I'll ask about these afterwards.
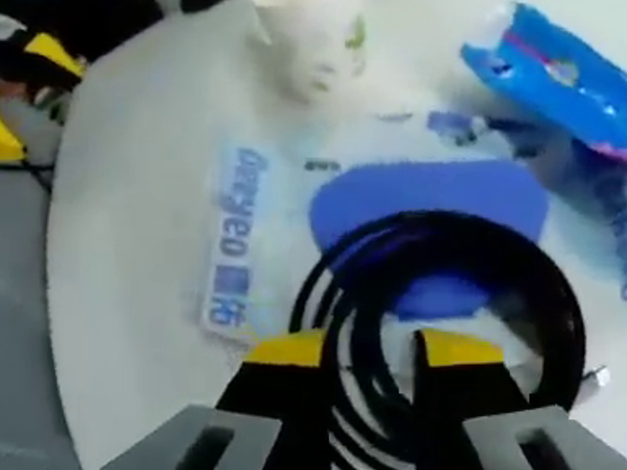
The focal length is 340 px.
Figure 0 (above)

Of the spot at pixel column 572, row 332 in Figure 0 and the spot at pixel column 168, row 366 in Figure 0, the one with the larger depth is the spot at pixel column 168, row 366 in Figure 0.
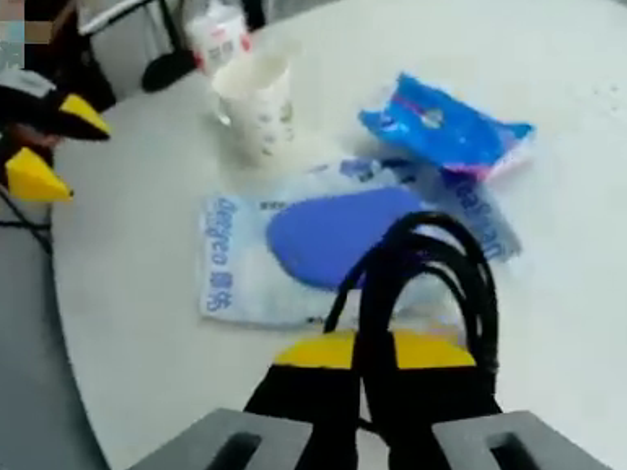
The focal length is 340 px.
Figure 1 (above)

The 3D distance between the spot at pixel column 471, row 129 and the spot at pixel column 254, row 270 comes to 19.1 cm.
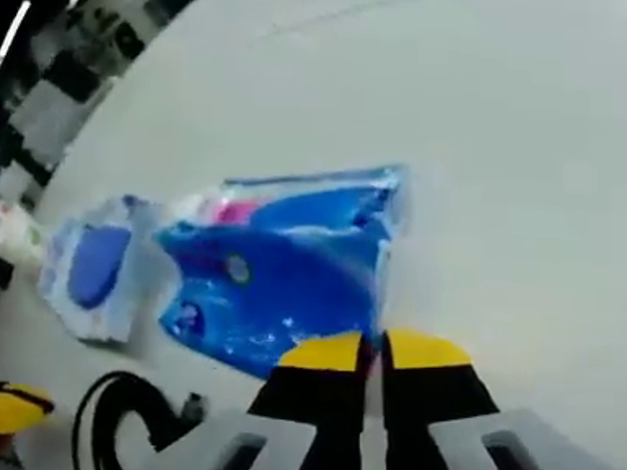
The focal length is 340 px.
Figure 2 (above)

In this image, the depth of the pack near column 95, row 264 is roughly 25.3 cm.
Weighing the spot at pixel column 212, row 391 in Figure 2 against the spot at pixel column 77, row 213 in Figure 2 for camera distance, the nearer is the spot at pixel column 212, row 391 in Figure 2.
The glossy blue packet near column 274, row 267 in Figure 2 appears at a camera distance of 15.3 cm.
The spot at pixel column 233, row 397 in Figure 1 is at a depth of 19.8 cm.
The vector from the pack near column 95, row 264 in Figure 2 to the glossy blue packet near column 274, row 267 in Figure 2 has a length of 19.7 cm.
